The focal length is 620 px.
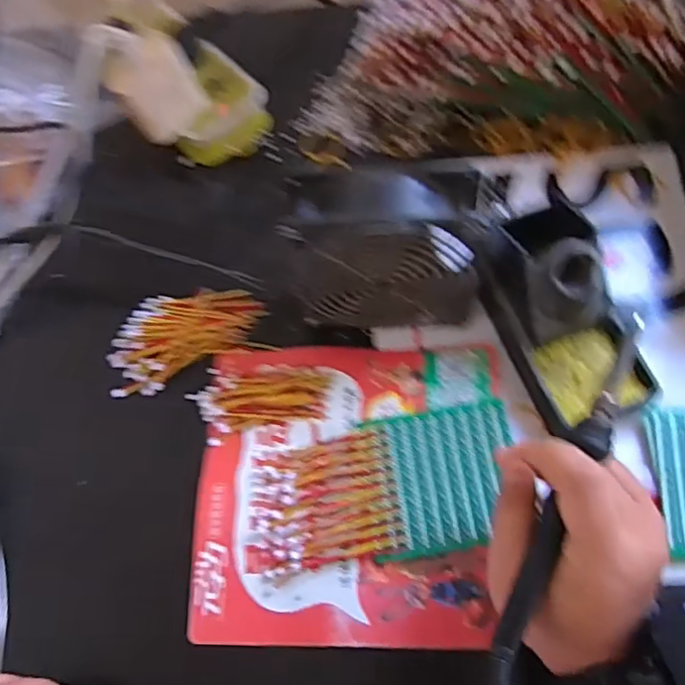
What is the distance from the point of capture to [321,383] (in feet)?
1.421

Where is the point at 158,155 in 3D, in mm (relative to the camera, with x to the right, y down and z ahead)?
(-153, -149, 532)

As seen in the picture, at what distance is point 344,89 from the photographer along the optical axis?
569 millimetres

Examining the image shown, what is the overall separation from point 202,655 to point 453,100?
0.508 m

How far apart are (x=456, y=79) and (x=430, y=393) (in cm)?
27.4

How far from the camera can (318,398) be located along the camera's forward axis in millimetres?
429

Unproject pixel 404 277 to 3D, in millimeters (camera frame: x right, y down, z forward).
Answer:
(39, -38, 397)

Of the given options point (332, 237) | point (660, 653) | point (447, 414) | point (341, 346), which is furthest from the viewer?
point (341, 346)

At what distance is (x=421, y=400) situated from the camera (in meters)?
0.426

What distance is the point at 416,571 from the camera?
375 millimetres

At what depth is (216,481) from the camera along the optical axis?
1.321 feet

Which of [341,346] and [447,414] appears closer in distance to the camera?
[447,414]

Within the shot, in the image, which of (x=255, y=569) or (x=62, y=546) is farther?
(x=62, y=546)

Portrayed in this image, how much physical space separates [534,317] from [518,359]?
1.43 inches

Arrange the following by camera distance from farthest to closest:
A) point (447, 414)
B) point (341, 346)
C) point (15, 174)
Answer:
point (15, 174) → point (341, 346) → point (447, 414)

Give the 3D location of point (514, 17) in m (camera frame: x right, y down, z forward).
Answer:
(0.125, -0.232, 0.480)

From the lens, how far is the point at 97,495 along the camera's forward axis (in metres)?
0.500

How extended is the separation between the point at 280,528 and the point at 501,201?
299 millimetres

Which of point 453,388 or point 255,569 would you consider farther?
point 453,388

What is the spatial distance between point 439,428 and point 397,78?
312mm

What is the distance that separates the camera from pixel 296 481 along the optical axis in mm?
400

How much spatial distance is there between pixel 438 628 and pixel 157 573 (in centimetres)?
26.0

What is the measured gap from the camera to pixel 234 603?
0.371m
